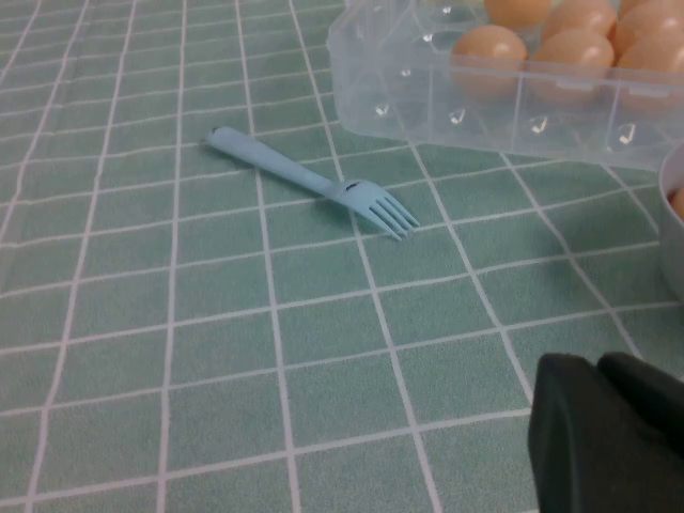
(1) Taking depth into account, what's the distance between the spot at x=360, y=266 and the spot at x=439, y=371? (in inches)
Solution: I get 2.8 inches.
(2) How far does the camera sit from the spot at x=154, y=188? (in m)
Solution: Somewhere near 0.370 metres.
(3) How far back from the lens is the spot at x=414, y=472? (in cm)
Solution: 22.4 centimetres.
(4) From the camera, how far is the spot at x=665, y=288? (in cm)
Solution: Looks like 28.5 centimetres.
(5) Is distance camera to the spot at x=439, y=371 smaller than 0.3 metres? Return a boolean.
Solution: True
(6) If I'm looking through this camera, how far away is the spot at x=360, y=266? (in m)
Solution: About 0.307 metres.
